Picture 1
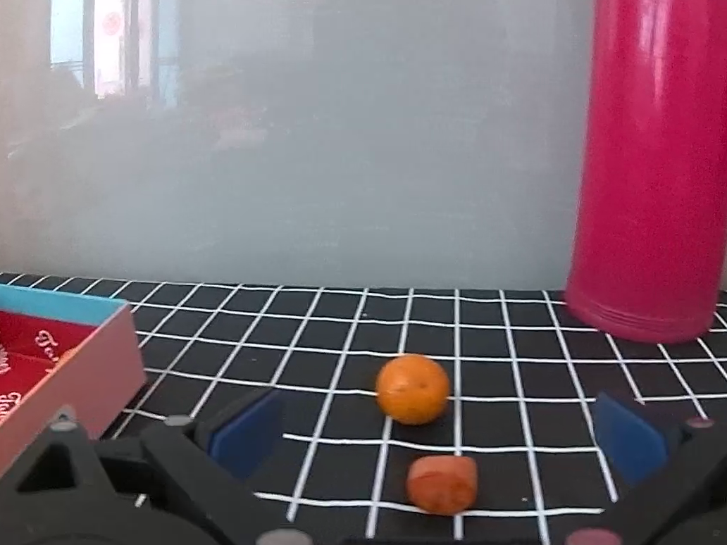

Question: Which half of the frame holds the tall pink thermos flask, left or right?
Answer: right

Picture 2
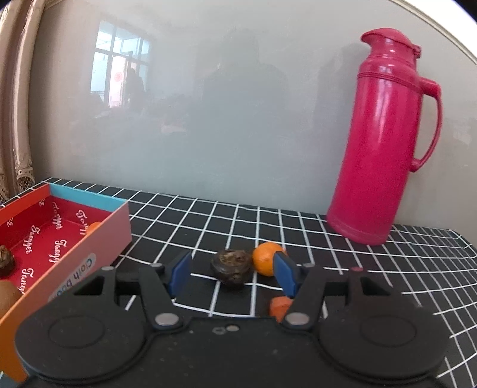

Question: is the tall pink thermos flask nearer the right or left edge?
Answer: right

